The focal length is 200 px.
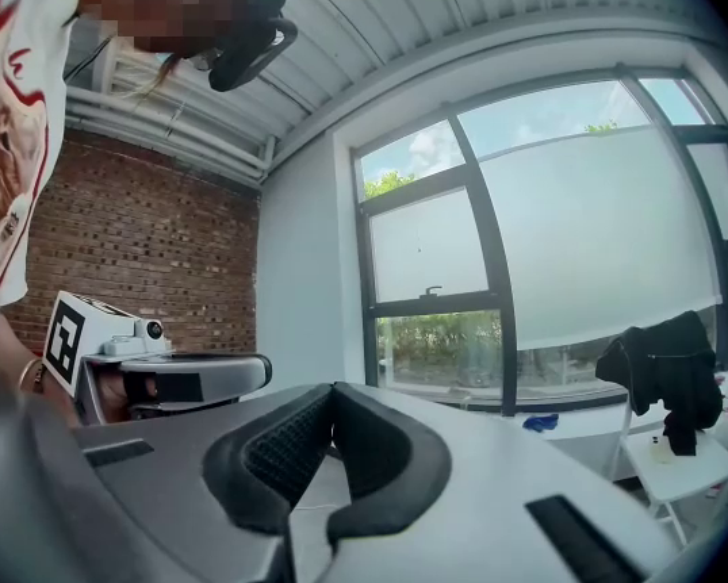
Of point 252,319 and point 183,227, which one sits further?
point 252,319

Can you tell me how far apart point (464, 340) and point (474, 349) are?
8.5 cm

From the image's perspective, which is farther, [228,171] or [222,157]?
[228,171]

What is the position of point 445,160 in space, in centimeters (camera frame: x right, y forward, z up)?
(64.8, 136.1, 98.2)

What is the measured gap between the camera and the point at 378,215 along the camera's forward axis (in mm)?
1629

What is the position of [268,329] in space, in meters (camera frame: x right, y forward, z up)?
(-0.873, 1.751, -0.360)

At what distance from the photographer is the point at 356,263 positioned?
1564 mm

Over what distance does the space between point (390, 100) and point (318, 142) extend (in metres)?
0.750

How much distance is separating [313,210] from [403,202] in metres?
0.726

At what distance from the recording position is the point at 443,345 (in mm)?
1357

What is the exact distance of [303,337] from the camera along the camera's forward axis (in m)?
1.500

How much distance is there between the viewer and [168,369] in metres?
0.087

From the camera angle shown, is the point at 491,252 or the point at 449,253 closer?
the point at 491,252

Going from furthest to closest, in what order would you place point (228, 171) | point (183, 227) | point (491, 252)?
point (228, 171) > point (183, 227) > point (491, 252)

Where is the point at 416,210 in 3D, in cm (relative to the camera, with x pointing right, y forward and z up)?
(40.0, 146.7, 60.3)

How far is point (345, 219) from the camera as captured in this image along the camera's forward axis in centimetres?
150.4

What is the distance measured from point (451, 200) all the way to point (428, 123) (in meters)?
0.777

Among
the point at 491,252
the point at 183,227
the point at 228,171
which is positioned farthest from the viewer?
the point at 228,171

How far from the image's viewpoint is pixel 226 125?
1372 mm

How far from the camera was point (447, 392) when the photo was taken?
1.309 metres

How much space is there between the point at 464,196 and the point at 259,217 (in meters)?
2.015

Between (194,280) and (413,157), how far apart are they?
2129 mm

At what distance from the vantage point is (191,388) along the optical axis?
94 mm
